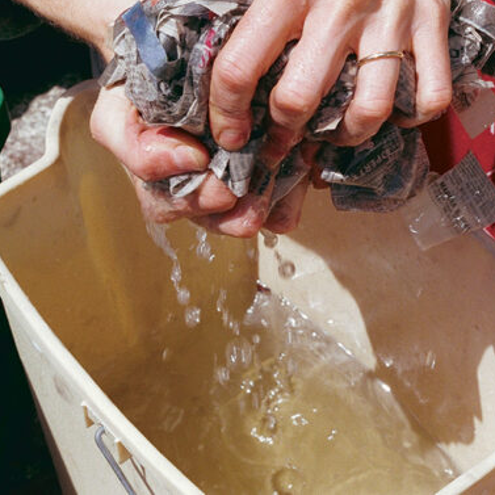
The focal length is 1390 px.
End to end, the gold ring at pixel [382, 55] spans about 0.021 m.
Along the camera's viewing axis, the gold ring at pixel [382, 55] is 0.588 m out.
